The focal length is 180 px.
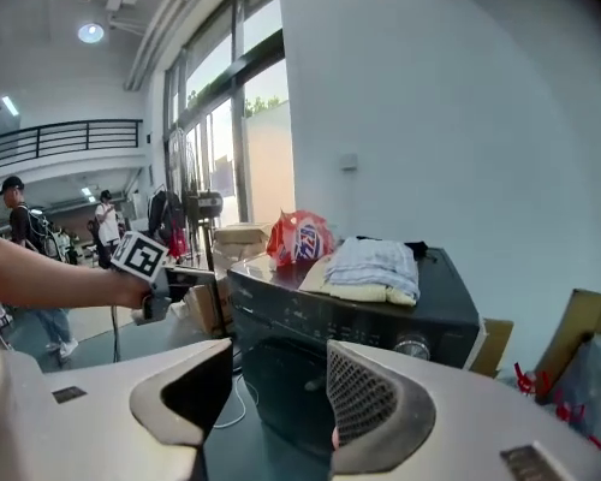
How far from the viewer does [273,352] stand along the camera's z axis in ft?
1.371

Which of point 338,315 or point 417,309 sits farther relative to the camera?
point 338,315

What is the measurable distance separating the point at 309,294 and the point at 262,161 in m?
1.746

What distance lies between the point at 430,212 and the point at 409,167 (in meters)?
0.238

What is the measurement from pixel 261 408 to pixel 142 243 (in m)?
0.770

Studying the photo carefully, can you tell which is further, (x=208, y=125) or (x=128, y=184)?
(x=128, y=184)

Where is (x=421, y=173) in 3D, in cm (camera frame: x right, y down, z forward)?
(58.5, -32.6, 78.7)

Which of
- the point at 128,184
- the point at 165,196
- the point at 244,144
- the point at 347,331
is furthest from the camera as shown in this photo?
the point at 128,184

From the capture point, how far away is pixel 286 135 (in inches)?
61.10

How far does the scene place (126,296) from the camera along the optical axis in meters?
0.223

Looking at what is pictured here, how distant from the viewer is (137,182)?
408.2 centimetres

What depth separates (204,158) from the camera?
228.6 cm

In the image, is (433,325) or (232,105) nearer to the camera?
(433,325)

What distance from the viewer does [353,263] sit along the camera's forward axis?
14.39 inches

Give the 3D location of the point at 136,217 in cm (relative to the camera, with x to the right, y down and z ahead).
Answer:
(-411.5, -67.8, 354.2)

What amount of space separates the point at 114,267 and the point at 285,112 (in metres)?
1.791

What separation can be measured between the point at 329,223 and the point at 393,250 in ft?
2.315

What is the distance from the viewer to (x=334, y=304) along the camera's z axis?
31.3cm

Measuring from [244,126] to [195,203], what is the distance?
1.440 m

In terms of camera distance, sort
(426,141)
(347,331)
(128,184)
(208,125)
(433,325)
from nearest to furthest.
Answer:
(433,325) → (347,331) → (426,141) → (208,125) → (128,184)

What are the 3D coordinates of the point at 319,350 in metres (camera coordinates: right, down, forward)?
(0.043, 0.229, 0.341)

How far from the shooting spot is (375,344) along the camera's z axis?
0.277 m

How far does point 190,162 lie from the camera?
2553mm
